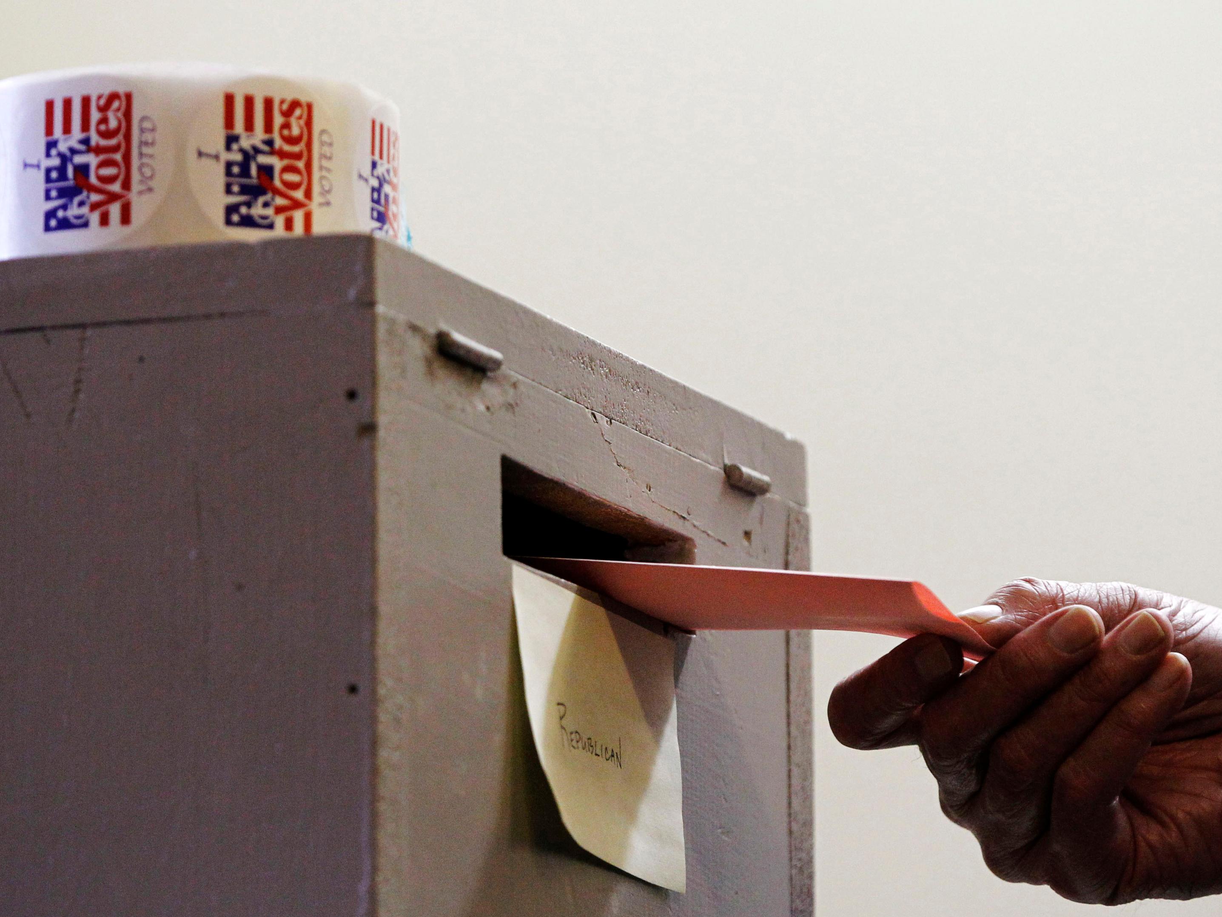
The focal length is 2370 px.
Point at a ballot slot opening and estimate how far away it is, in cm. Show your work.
Location: (579, 523)
Edges: (502, 502), (695, 555)
Apparent size = √((695 − 502)² + (555 − 502)²) = 200 px
Real size ≈ 5.7 cm
Depth = focal length × real size ÷ apparent size = 2370 × 5.7 ÷ 200 = 67.5 cm
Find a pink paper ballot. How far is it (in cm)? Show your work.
Location: (769, 600)
Edges: (520, 557), (991, 649)
Apparent size = √((991 − 520)² + (649 − 557)²) = 480 px
Real size ≈ 12.2 cm
Depth = focal length × real size ÷ apparent size = 2370 × 12.2 ÷ 480 = 60.2 cm
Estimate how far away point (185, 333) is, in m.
0.544
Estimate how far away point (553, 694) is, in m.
0.595
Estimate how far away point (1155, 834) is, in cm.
74.8
